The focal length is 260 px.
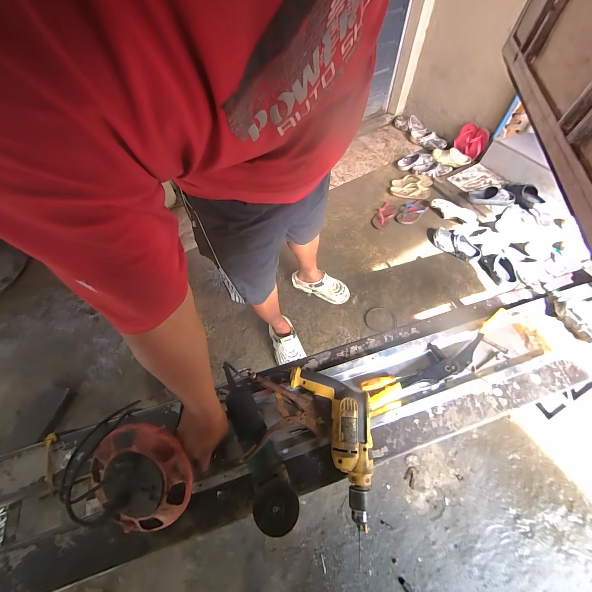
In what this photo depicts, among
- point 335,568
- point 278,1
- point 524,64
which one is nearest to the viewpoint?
point 278,1

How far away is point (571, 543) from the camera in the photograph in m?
0.892

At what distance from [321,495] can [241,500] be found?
55.7cm

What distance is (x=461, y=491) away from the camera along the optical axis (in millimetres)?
946

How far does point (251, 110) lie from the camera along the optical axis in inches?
8.58

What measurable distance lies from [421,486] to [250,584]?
0.643 m

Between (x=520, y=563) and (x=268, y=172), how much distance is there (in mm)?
1390

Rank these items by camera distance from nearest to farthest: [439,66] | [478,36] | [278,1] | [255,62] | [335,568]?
[278,1]
[255,62]
[335,568]
[478,36]
[439,66]

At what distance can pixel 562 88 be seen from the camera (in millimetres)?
363

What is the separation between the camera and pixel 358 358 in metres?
0.669

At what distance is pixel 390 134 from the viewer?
1.927 meters

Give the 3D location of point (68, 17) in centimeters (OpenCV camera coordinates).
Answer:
(-10.6, -13.0, 12.3)

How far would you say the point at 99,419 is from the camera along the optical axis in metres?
1.055

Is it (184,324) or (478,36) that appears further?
(478,36)

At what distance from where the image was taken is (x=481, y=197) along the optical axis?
1509 millimetres

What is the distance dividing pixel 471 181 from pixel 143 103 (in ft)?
6.384

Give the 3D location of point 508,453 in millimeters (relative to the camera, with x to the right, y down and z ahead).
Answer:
(814, 605, 1005)

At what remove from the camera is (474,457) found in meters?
1.000

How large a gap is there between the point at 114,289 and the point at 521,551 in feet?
4.587

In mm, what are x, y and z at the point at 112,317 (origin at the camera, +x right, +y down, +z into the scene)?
(-205, 24, 292)

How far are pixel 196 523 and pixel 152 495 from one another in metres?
0.122

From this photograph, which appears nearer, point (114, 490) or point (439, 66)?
point (114, 490)

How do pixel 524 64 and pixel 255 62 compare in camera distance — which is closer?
pixel 255 62
